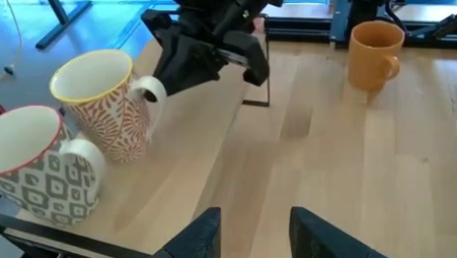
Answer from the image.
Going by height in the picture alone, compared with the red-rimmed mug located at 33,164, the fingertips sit lower.
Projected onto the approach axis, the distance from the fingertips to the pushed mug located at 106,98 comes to 211 millimeters.
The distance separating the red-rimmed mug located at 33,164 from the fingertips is 222 millimeters.
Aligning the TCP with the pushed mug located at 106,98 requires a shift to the left.
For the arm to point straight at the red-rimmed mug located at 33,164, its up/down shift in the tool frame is 35 millimeters down.
